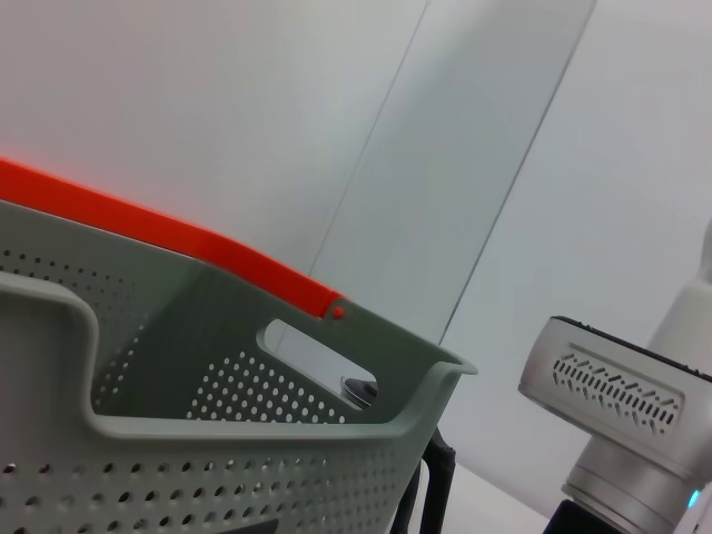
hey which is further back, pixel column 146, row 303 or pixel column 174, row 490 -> Pixel column 146, row 303
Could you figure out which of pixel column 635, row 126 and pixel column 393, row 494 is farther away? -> Pixel column 635, row 126
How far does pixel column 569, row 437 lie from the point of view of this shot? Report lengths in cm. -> ~89 centimetres
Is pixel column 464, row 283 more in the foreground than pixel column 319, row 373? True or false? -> False
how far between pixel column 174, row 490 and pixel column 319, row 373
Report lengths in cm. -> ~52 centimetres
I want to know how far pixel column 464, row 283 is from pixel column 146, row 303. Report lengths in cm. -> ~56 centimetres
